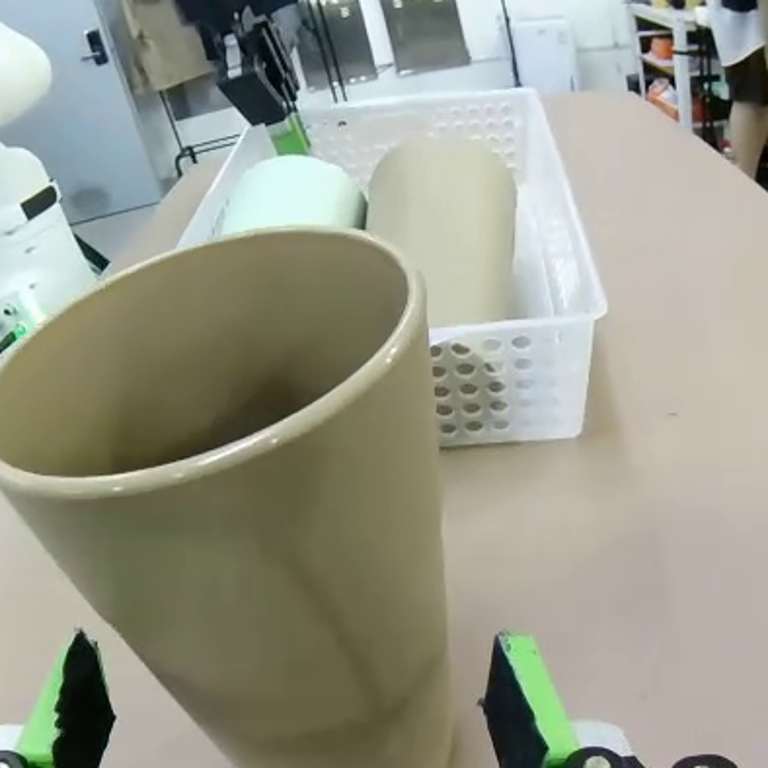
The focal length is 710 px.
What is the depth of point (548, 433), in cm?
30.5
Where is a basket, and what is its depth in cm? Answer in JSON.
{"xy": [507, 379], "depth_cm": 28.1}
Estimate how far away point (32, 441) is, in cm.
13.9
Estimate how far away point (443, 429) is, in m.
0.310
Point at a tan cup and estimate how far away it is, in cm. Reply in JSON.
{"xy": [260, 564], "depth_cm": 10.6}
